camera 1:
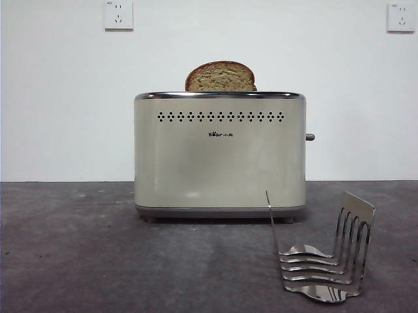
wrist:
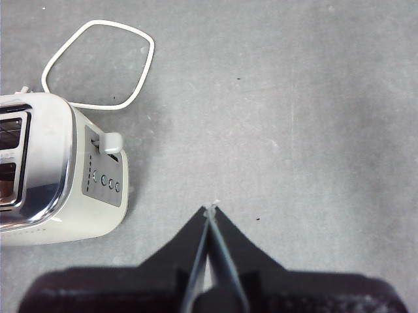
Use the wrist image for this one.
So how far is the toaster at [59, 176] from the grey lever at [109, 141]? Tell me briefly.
Around 7.3 centimeters.

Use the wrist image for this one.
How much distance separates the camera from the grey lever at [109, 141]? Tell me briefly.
Roughly 35.4 centimeters from the viewpoint.

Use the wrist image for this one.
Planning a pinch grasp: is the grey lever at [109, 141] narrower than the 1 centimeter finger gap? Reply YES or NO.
NO

